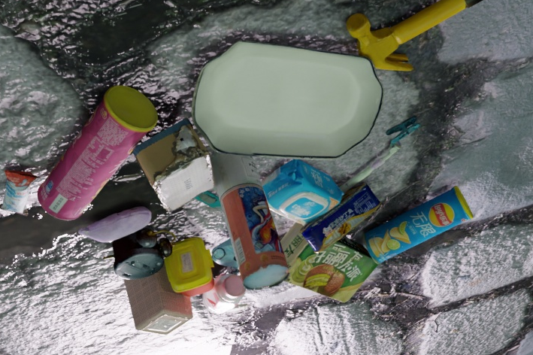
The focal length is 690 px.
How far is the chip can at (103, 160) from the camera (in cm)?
91.0
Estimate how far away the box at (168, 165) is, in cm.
94.9
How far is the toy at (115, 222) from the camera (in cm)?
109.2
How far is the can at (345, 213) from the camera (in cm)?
120.5
